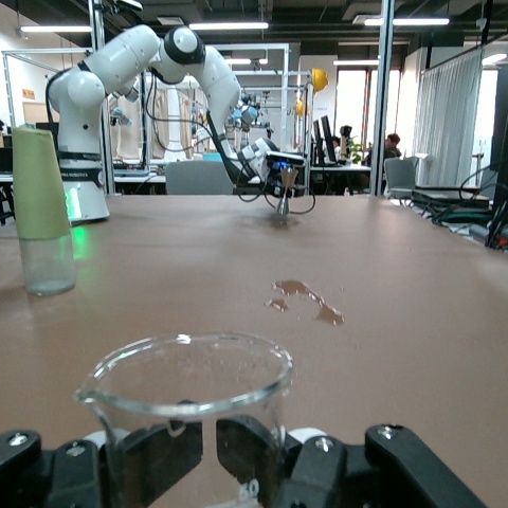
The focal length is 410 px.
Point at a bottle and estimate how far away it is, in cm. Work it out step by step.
Pixel: (42, 212)
Opposite edges: (29, 127), (53, 294)
Size in pixels = sqrt((53 - 29)^2 + (294 - 127)^2) = 169 px
True size: about 23.5 cm
Depth = focal length * true size / size in pixels = 410 * 23.5 / 169 = 57.0 cm
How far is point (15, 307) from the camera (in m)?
0.554
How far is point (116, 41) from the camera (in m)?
1.080
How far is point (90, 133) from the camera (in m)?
1.086
